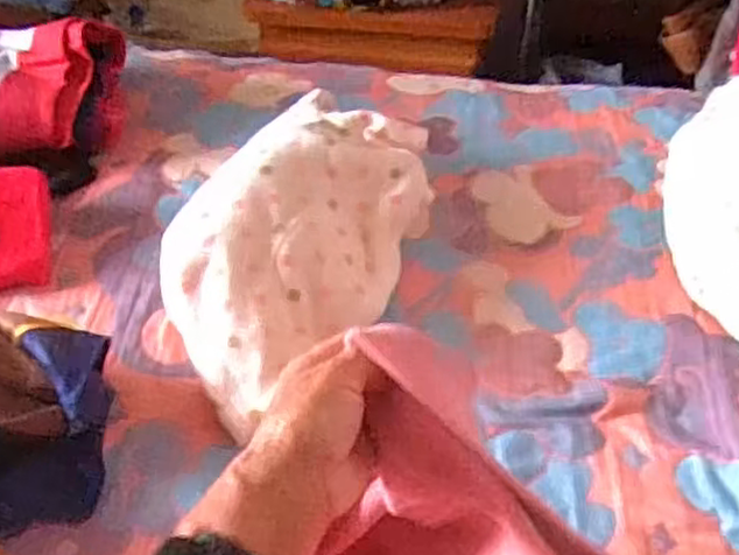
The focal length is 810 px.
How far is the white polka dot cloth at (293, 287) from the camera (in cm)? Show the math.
Opposite edges: (185, 350), (424, 128)
True span ≈ 32.1 cm
Apparent span = √((424 − 185)² + (350 − 128)²) = 326 px
Depth = focal length × true span ÷ apparent span = 810 × 32.1 ÷ 326 = 79.8 cm
